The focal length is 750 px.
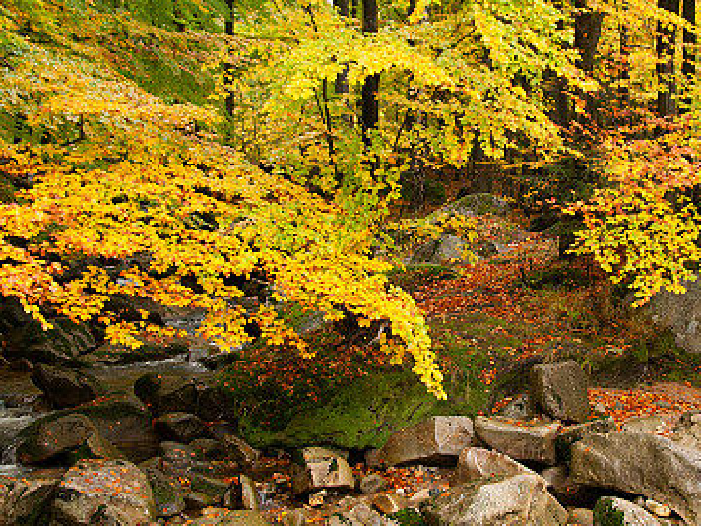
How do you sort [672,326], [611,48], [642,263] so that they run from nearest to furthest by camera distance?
[642,263]
[672,326]
[611,48]

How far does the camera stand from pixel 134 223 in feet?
23.5

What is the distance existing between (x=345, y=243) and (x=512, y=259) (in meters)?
8.40

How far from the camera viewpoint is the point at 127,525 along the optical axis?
7809mm

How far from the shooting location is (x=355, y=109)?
1147 centimetres

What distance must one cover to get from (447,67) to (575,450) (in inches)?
188

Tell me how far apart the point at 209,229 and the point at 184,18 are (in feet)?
19.1

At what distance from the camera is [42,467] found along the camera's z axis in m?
9.92

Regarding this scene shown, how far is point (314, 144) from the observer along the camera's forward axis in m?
10.00

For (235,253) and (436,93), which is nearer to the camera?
(235,253)

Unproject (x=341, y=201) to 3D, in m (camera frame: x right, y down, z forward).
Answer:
(-0.07, -0.74, 9.16)

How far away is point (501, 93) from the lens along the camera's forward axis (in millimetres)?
9161

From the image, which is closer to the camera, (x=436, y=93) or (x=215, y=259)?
(x=215, y=259)

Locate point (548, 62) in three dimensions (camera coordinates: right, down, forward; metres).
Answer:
(2.47, -2.50, 9.03)

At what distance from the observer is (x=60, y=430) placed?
33.7 ft

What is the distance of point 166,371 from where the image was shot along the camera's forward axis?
1406cm

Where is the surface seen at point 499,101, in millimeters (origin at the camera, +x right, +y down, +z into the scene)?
(1892, -2036, 9243)

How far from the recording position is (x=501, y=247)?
17.9 m

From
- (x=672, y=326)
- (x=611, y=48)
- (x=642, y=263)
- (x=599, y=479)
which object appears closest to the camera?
(x=599, y=479)

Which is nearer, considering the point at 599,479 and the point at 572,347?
the point at 599,479

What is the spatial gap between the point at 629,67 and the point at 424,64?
8.91 metres

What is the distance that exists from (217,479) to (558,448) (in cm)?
424

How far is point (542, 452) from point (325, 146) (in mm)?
4807
